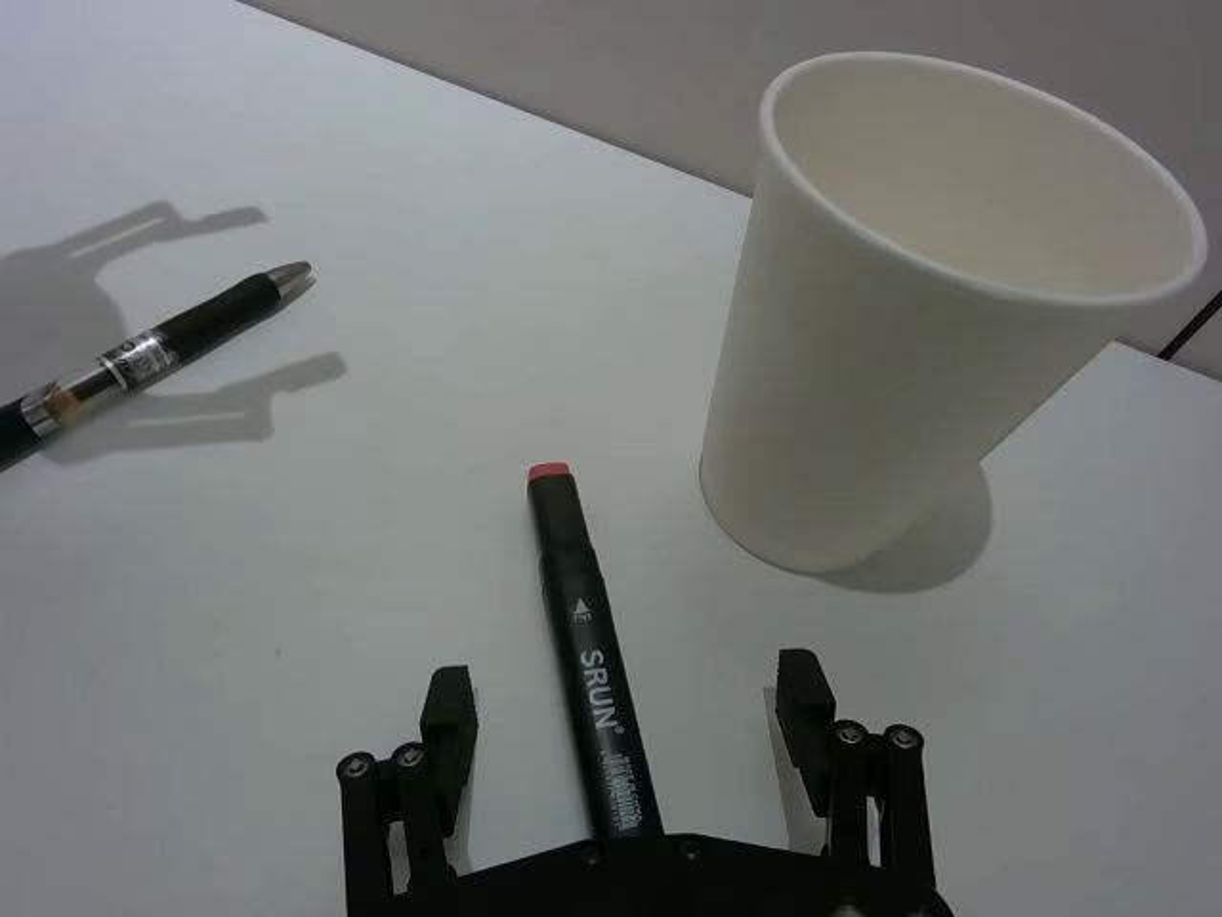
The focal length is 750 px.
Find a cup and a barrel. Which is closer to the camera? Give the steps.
Cup: pixel (917, 323), depth: about 12.9 cm
Barrel: pixel (583, 633), depth: about 18.6 cm
Comparison: 12.9 < 18.6
Answer: cup
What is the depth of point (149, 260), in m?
0.27
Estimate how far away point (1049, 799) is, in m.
0.19
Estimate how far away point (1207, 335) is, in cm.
29.1
